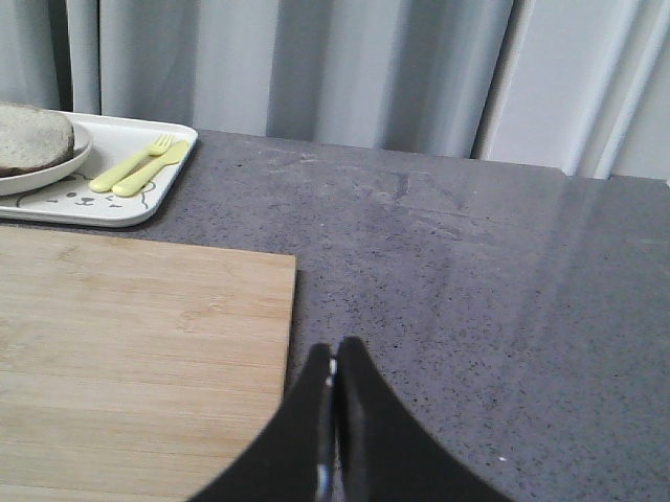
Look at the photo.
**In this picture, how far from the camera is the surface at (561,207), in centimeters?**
63.6 cm

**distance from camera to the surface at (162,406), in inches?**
11.1 in

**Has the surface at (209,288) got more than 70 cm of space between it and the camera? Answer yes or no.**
no

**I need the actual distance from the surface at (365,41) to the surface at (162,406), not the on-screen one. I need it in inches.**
22.1 in

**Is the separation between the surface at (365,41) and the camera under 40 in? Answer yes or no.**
yes

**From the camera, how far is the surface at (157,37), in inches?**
27.4 in

